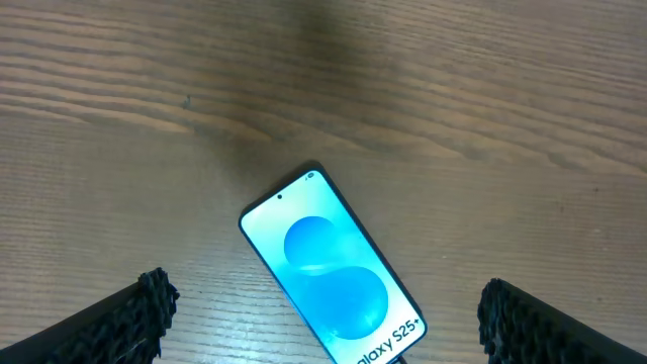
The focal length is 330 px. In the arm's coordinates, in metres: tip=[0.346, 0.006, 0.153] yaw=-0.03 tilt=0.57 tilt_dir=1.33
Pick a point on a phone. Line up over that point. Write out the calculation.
Phone: pixel (304, 232)
Going straight down, the gripper lands at: (296, 247)
Gap right in the image ≈ 0.006 m
Gap up in the image ≈ 0.011 m
Image right, in the arm's axes = (cos(yaw), sin(yaw)) = (cos(-0.03), sin(-0.03)) = (1.000, -0.030)
Image up, in the arm's axes = (-sin(yaw), cos(yaw)) = (0.030, 1.000)
Move = gap right * image right + gap up * image up = 0.006 * (1.000, -0.030) + 0.011 * (0.030, 1.000) = (0.006, 0.011) m
Goal = tip + move = (0.346, 0.006) + (0.006, 0.011) = (0.352, 0.017) m
Distance to move = sqrt(0.006^2 + 0.011^2) = 0.013 m
Lined up already (within 0.02 m)? 0.013 < 0.02, so yes
